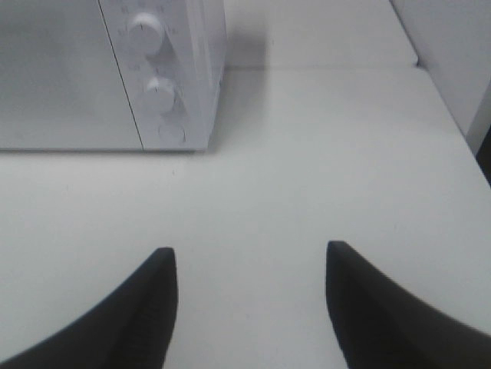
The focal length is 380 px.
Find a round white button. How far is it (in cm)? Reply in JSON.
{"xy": [146, 28], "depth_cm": 40.0}
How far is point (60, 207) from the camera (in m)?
0.495
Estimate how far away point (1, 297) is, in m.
0.410
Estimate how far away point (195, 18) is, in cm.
43.6
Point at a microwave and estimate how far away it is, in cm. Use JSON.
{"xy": [103, 74], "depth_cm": 45.8}
